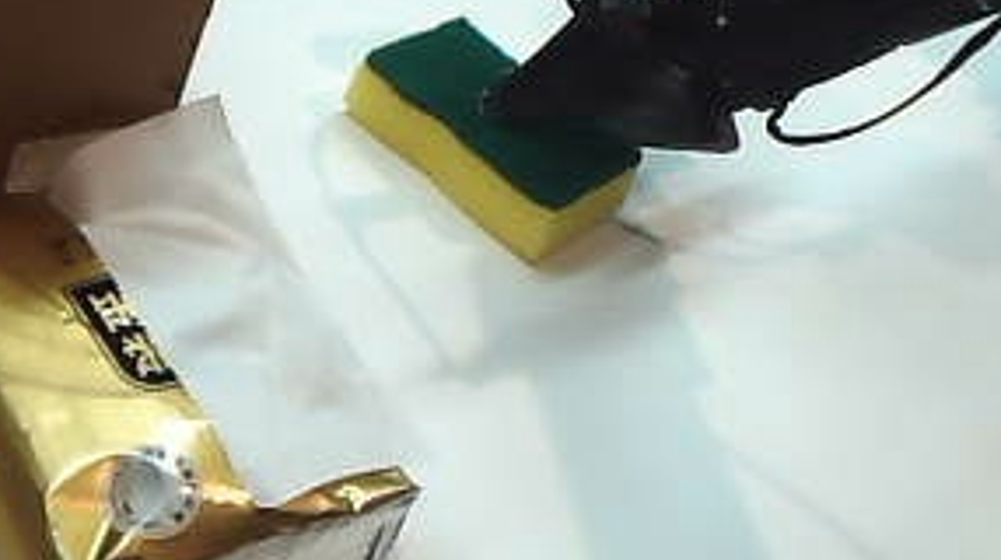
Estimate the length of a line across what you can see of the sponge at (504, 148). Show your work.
Actual span ≈ 11.1 cm
Edge pixels: (379, 49), (598, 223)
Span in the image = √((598 − 379)² + (223 − 49)²) = 280 px
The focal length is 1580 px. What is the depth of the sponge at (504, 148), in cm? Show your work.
Distance from the camera = focal length × actual span ÷ span in the image = 1580 × 11.1 ÷ 280 = 62.6 cm
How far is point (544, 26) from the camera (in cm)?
75.7
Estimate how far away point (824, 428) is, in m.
0.597
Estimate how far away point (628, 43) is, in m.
0.585
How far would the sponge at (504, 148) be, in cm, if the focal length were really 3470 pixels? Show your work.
Distance from the camera = focal length × actual span ÷ span in the image = 3470 × 11.1 ÷ 280 = 137.6 cm
